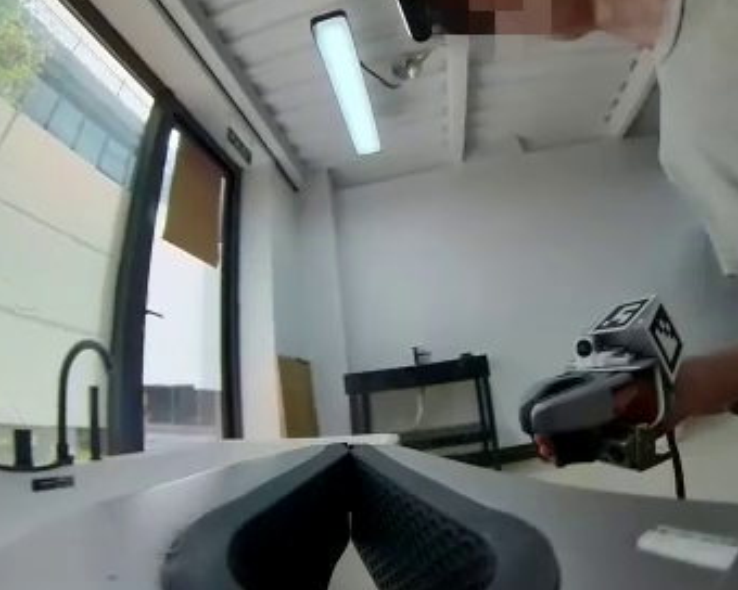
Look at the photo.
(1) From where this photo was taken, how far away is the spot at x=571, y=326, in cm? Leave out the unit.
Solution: 259.2
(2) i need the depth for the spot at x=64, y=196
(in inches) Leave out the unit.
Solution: 40.4
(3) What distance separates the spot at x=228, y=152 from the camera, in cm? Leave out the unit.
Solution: 240.0
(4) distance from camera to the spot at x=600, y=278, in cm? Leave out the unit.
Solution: 264.8
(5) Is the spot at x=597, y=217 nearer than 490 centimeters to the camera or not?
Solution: yes
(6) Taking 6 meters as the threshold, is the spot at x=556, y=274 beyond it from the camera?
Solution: no
